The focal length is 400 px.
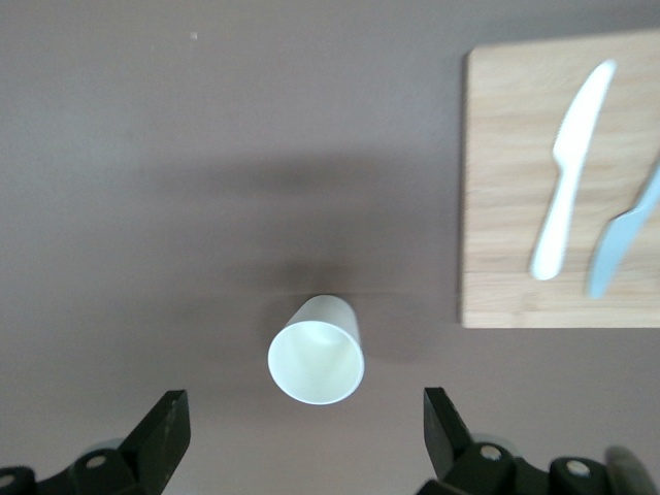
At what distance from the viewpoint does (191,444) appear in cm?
45.1

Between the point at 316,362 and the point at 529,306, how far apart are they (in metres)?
0.20

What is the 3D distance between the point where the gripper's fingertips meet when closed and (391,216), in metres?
0.23

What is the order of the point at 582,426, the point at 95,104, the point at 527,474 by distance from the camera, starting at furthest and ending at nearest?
the point at 582,426 > the point at 95,104 > the point at 527,474

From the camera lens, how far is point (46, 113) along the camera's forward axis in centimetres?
37.0

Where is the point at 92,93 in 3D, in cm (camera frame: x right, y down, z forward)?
(-21.9, -14.2, 36.1)

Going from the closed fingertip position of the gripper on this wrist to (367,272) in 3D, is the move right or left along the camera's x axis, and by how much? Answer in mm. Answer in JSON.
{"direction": "right", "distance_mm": 44}

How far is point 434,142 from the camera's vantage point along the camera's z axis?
34.1 centimetres

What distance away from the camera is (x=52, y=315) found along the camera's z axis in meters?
0.43

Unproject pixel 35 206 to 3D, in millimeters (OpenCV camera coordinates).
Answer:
(-298, -43, 396)

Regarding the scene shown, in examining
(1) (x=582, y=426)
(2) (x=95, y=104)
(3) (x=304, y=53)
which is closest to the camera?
(3) (x=304, y=53)

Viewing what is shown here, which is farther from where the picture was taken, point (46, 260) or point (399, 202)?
point (46, 260)

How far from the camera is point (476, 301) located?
36.0 centimetres

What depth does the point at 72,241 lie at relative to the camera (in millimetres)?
402

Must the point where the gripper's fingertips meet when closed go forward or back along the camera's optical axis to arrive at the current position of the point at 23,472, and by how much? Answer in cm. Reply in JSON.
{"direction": "back", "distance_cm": 6.4}

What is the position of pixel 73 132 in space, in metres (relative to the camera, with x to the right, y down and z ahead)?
(-0.244, -0.110, 0.372)

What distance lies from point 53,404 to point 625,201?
2.035ft

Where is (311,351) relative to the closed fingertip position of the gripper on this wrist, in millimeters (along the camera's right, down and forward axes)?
(-8, 37, 214)

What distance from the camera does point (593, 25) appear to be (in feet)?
1.00

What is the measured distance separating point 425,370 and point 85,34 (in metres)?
0.44

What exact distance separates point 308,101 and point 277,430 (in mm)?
340

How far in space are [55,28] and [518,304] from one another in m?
0.48

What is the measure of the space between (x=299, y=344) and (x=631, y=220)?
30.4 cm

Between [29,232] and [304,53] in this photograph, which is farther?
[29,232]

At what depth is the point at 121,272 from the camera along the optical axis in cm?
40.5

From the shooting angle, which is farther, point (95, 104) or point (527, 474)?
point (95, 104)

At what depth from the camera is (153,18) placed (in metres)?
0.34
